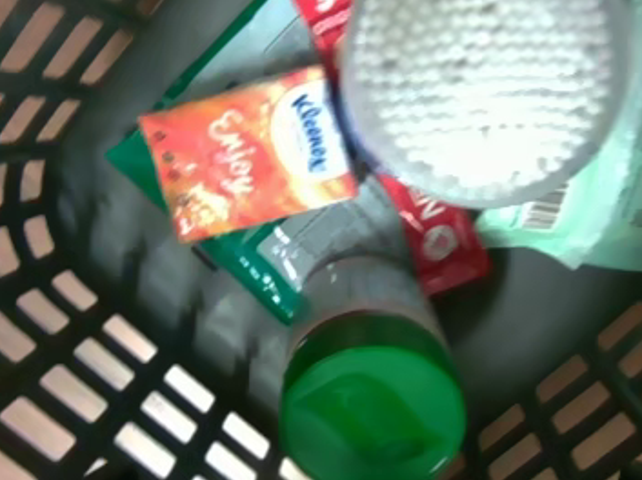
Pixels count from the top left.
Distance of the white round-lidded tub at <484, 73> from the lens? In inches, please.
6.5in

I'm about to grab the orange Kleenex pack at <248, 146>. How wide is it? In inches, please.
2.0in

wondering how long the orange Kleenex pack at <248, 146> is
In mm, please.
73mm

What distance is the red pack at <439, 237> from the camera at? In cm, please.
25.2cm

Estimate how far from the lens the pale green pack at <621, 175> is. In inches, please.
9.4in

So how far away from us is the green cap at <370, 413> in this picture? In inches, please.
8.1in

